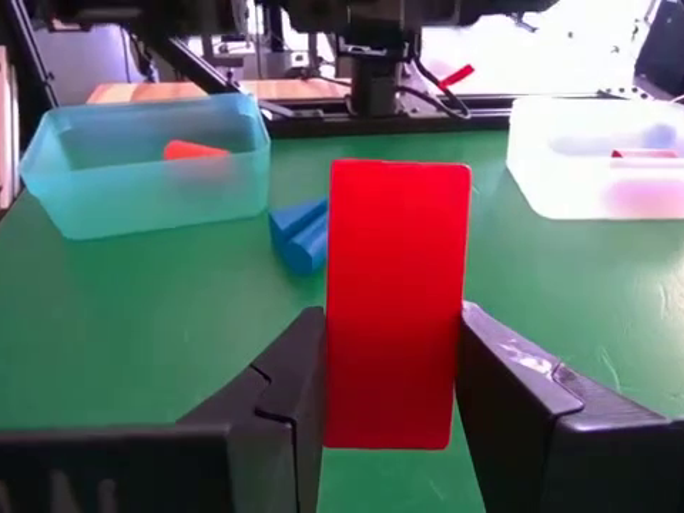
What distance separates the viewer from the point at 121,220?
0.377 metres

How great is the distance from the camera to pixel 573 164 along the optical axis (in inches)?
14.91

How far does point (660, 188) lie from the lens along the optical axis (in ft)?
1.296

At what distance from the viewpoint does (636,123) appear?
18.97 inches

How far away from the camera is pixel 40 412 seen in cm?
26.6

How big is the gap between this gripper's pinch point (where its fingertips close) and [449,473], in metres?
0.168

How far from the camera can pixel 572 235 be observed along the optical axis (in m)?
0.398

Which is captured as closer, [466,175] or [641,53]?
[466,175]

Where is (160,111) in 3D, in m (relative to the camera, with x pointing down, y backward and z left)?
(-0.134, -0.433, 0.168)

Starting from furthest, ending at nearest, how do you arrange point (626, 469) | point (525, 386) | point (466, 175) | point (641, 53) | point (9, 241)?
point (641, 53)
point (9, 241)
point (466, 175)
point (525, 386)
point (626, 469)

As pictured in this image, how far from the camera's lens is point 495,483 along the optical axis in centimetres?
8.0

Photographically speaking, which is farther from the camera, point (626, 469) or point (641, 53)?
point (641, 53)

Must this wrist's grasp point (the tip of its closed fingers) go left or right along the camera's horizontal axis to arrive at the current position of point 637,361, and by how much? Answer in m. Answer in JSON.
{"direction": "right", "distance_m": 0.179}

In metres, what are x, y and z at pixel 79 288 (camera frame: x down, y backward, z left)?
(0.023, -0.341, 0.191)

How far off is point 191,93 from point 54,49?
0.157 meters

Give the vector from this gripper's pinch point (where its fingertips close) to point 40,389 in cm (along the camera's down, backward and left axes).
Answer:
(6.1, -16.8, 19.1)

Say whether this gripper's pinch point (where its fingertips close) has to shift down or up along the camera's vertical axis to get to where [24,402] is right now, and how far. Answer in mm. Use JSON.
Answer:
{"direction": "down", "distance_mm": 66}

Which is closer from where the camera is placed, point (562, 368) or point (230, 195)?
point (562, 368)

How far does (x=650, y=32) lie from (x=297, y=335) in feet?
12.341

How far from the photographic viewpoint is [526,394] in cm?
6.8

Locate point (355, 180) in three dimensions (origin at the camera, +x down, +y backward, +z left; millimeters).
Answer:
(-15, -90, -3)

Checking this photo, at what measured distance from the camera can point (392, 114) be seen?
535 mm

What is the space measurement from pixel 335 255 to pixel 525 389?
4.3cm

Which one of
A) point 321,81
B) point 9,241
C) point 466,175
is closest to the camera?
point 466,175

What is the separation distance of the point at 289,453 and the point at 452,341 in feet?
0.147

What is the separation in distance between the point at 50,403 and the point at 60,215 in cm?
15.4
